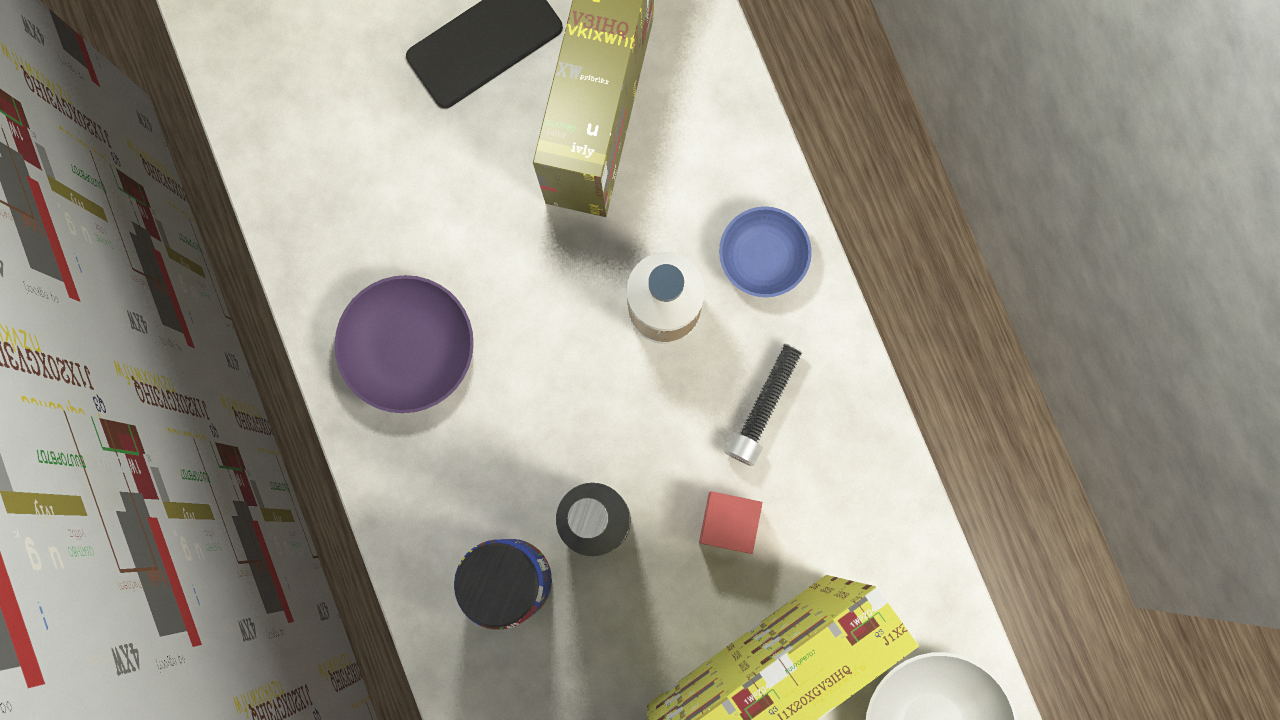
Can you tell if the bowl at (404, 344) is more than 0.65 meters away from the camera?
(A) Yes
(B) No
A
Can you tell if the jar at (502, 583) is more than 2 meters away from the camera?
(A) No
(B) Yes
A
Can you tell if the block at (730, 522) is more than 0.7 meters away from the camera?
(A) No
(B) Yes
B
Can you tell if the point at (448, 98) is more than 0.9 meters away from the camera?
(A) Yes
(B) No
A
Can you tell if the point at (1014, 646) is more than 3 meters away from the camera?
(A) No
(B) Yes
A
Can you tell if the point at (476, 127) is more than 2.2 meters away from the camera?
(A) Yes
(B) No
B
Tell me the distance between the camera and the point at (972, 709).
(A) 1.28 meters
(B) 1.91 meters
(C) 2.86 meters
A
